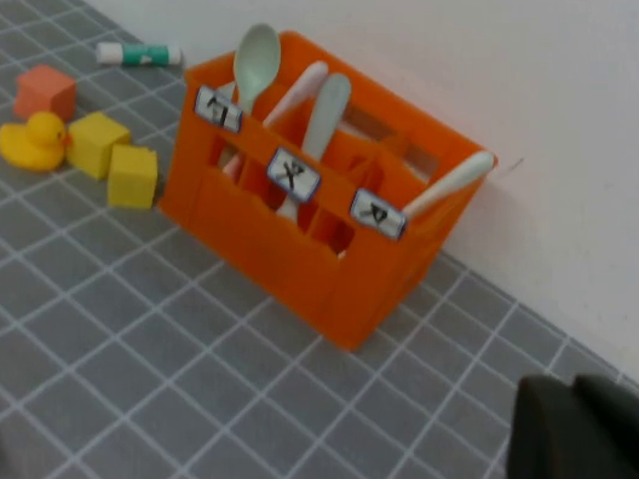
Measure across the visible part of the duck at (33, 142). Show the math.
Real size ≈ 4.5 cm
Edges: (33, 114), (33, 171)
Apparent size = 171 − 114 = 57 px
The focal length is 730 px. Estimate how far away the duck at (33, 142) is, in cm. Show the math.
Depth = focal length × real size / apparent size = 730 × 4.5 / 57 = 57.6 cm
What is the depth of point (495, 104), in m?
0.586
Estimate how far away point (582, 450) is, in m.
0.090
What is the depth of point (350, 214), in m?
0.479
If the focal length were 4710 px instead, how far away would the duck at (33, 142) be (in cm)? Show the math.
Depth = focal length × real size / apparent size = 4710 × 4.5 / 57 = 371.8 cm
